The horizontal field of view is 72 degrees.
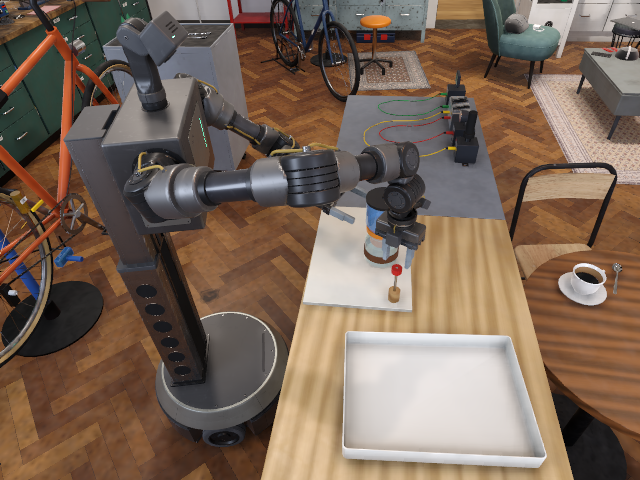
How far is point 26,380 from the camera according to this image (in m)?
2.073

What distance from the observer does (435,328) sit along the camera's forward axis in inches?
45.57

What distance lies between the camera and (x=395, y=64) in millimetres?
4791

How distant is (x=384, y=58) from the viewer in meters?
4.936

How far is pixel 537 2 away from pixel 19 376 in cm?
530.6

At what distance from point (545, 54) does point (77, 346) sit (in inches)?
169.63

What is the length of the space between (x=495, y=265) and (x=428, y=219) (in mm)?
275

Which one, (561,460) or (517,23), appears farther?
(517,23)

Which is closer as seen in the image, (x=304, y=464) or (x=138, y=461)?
(x=304, y=464)

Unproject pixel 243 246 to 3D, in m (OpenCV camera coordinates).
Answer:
(-0.469, 0.040, 2.709)

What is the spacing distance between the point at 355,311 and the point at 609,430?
1.336 m

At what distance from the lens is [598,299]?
4.391ft

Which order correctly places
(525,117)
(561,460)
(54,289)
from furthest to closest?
(525,117) → (54,289) → (561,460)

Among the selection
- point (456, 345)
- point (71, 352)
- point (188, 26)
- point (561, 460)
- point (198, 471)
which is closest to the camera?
point (561, 460)

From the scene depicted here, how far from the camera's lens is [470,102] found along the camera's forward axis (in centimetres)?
213.1

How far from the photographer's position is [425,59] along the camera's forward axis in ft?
16.002

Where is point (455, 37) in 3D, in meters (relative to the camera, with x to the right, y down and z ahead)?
(1.648, -2.463, 5.371)

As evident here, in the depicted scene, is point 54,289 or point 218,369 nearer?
point 218,369

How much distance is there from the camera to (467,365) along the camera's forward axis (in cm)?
106.8

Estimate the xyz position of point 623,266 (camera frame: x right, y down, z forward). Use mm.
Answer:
(996, 87, 1449)

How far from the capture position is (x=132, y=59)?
3.314 ft

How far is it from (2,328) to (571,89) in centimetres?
480.0

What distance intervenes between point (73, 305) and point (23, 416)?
613 millimetres
